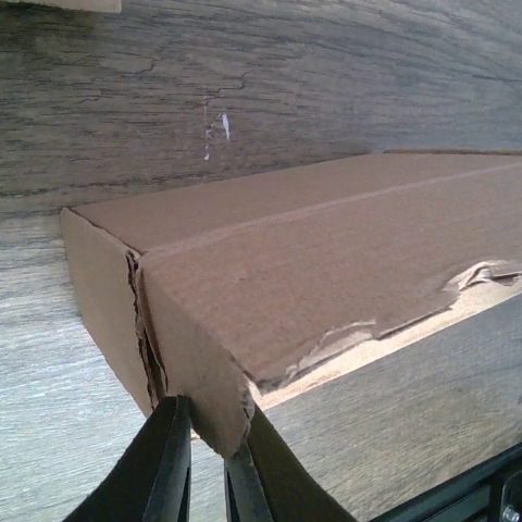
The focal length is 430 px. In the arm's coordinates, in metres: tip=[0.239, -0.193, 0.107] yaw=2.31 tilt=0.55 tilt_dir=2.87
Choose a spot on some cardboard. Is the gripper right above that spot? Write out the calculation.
Cardboard: at (220, 287)
Where the gripper would land: (207, 419)
Offset right in the picture ≈ 0.004 m
Offset up in the picture ≈ 0.029 m
Picture right, in the arm's axes = (cos(yaw), sin(yaw)) = (cos(2.31), sin(2.31)) = (-0.674, 0.739)
Picture up, in the arm's axes = (-sin(yaw), cos(yaw)) = (-0.739, -0.674)
Move = offset right × picture right + offset up × picture up = 0.004 × (-0.674, 0.739) + 0.029 × (-0.739, -0.674) = (-0.024, -0.017) m
New position = tip + move = (0.239, -0.193) + (-0.024, -0.017) = (0.215, -0.210) m
Distance to move = √((-0.024)² + (-0.017)²) = 0.029 m
Lined up (within 0.02 m)? 0.029 ≥ 0.02, so no
